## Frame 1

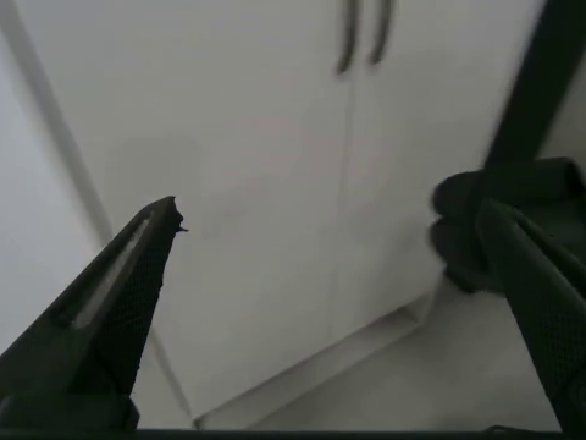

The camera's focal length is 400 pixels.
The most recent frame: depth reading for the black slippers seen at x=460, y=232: 35.5 centimetres
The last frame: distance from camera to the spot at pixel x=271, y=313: 54.9 centimetres
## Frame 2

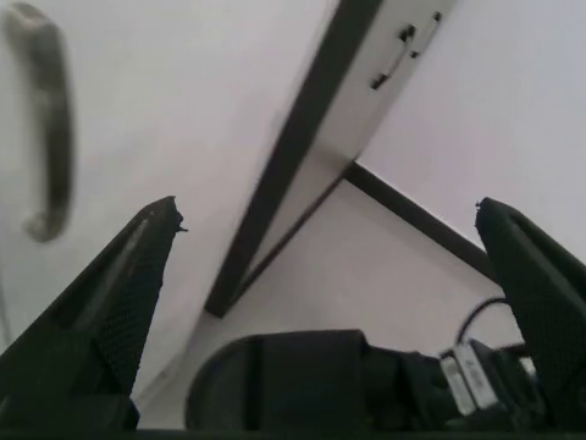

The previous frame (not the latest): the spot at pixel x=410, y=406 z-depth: 78.1 centimetres
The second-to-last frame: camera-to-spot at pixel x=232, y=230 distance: 42.6 centimetres
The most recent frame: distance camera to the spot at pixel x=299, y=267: 120.2 centimetres
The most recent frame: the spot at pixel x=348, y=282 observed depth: 123.5 centimetres
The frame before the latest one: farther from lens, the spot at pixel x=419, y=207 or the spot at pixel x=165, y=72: the spot at pixel x=419, y=207
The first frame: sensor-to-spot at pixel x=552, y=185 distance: 33.3 centimetres
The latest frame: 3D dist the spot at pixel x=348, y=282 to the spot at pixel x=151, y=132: 102.9 centimetres
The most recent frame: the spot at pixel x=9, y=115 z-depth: 16.6 centimetres
